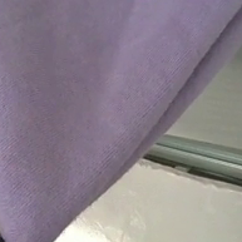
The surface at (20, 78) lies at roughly 14.9 centimeters from the camera.
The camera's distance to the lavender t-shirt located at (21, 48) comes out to 15.9 centimeters.
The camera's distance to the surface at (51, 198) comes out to 12.2 centimeters.
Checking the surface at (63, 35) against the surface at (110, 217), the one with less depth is the surface at (63, 35).
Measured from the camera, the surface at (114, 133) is 14.1 centimeters away.
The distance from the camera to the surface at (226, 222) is 34.1 centimeters.
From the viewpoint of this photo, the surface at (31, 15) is 17.4 centimeters away.
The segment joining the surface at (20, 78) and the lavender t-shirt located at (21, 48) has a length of 1.5 centimeters.
